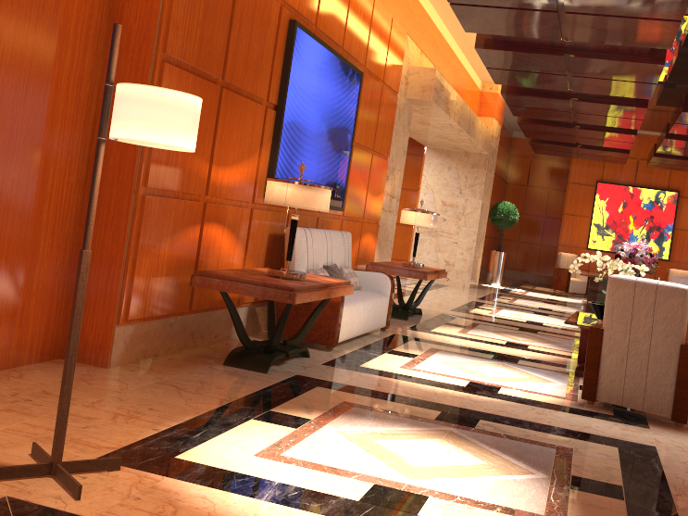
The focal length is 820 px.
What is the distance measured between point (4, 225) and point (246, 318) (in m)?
2.70

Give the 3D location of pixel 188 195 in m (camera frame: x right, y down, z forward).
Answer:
(-1.03, -0.41, 5.46)

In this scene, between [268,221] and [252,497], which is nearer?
[252,497]

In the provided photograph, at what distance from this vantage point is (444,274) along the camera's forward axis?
398 inches

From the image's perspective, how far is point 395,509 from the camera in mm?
3196

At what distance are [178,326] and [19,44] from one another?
218 centimetres

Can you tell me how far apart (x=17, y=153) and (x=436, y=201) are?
42.5 ft

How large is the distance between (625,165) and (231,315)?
660 inches

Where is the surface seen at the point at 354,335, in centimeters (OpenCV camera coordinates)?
(9, 67, 708)

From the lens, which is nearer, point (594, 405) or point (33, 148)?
point (33, 148)

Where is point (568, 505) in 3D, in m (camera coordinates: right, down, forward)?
(0.97, 1.06, 3.53)

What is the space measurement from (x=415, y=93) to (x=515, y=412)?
20.5 ft

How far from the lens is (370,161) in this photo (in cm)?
942

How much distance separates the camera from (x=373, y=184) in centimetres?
968

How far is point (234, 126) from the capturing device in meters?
5.90

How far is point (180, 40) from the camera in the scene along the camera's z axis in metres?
5.00

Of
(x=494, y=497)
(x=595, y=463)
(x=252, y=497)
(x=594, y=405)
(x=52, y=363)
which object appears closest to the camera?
(x=252, y=497)

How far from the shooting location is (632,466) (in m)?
4.32

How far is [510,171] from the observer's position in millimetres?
23125

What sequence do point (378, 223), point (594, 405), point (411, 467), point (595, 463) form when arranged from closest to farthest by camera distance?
1. point (411, 467)
2. point (595, 463)
3. point (594, 405)
4. point (378, 223)

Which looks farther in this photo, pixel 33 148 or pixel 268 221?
pixel 268 221

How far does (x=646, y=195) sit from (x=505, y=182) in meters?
4.23

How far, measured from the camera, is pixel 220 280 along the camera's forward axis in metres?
5.24
